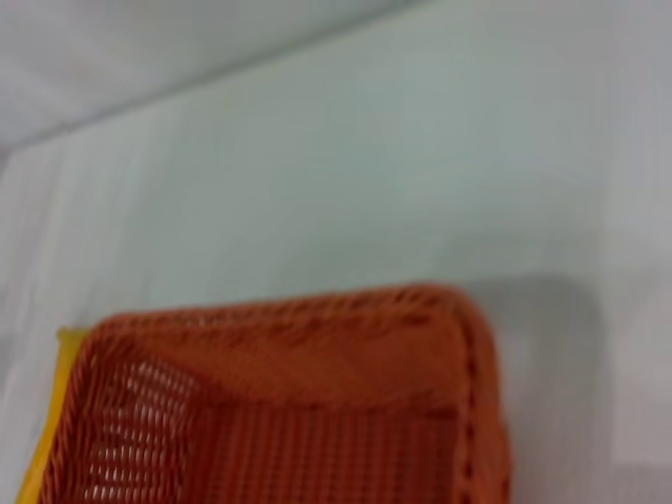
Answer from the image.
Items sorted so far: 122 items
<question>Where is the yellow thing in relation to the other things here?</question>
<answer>The yellow thing is next to the left side of the basket.</answer>
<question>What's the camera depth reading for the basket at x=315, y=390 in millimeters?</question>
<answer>Around 347 millimeters.</answer>
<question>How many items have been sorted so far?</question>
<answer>122 items</answer>
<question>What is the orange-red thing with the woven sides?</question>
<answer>It is an empty-looking woven basket.</answer>
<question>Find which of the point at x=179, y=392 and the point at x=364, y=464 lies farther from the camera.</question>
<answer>I think the point at x=179, y=392.</answer>
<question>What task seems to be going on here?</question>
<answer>Unclear, perhaps reaching toward a container</answer>
